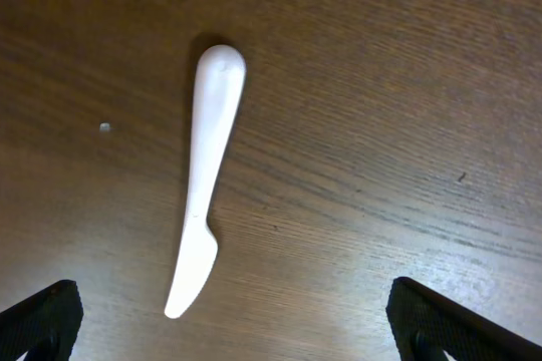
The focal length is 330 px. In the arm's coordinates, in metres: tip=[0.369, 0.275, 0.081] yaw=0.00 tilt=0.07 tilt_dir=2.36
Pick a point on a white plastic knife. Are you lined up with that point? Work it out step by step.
White plastic knife: pixel (199, 201)
Spot straight below the gripper: (244, 177)
Offset right in the image: about -0.024 m
Offset up in the image: about -0.012 m
Image right, in the arm's axes = (cos(yaw), sin(yaw)) = (cos(0.00), sin(0.00)) = (1.000, 0.000)
Image up, in the arm's axes = (-sin(yaw), cos(yaw)) = (0.000, 1.000)
Move = offset right * image right + offset up * image up = -0.024 * (1.000, 0.000) + (-0.012) * (0.000, 1.000) = (-0.024, -0.012) m
New position = tip + move = (0.369, 0.275) + (-0.024, -0.012) = (0.345, 0.263) m
Length of the move = sqrt((-0.024)^2 + (-0.012)^2) = 0.027 m
Lined up (within 0.02 m)? 0.027 >= 0.02, so no
